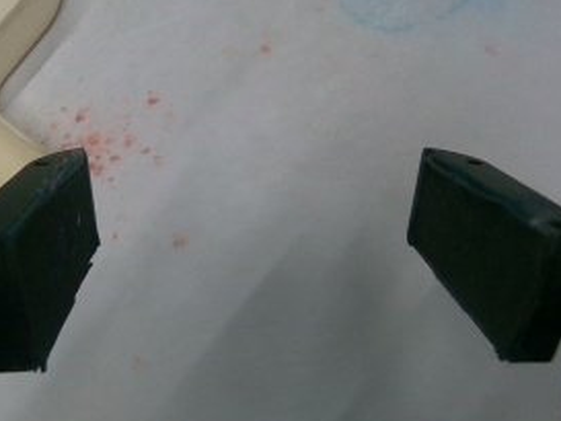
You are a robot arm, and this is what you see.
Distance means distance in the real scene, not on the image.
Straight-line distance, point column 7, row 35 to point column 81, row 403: 154 mm.
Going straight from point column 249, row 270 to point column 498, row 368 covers 67 mm.
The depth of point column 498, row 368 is 111 mm.
